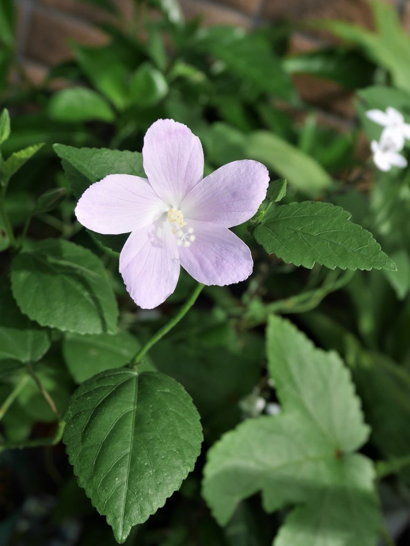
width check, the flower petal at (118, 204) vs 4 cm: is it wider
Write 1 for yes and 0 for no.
0
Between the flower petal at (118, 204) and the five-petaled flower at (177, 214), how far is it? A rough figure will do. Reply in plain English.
Around 3 cm, point to point.
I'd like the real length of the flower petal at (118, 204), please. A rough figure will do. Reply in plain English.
Around 4 cm, longest side.
